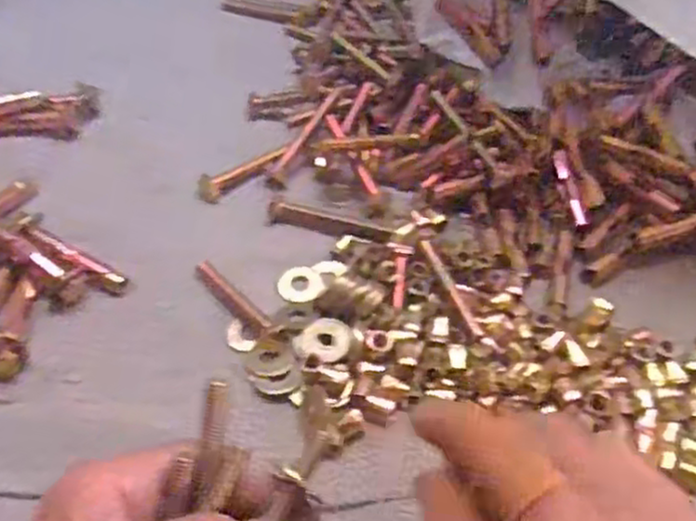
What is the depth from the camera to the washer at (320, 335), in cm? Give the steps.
Edges: (296, 339), (352, 339)
True span parallel to the image plane ≈ 2.4 cm
Apparent span = 352 - 296 = 56 px
Focal length ≈ 740 px
Depth = focal length × true span / apparent span = 740 × 2.4 / 56 = 31.7 cm
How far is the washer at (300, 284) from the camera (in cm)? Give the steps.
Edges: (276, 285), (325, 285)
True span parallel to the image plane ≈ 2.3 cm
Apparent span = 325 - 276 = 49 px
Depth = focal length × true span / apparent span = 740 × 2.3 / 49 = 34.7 cm
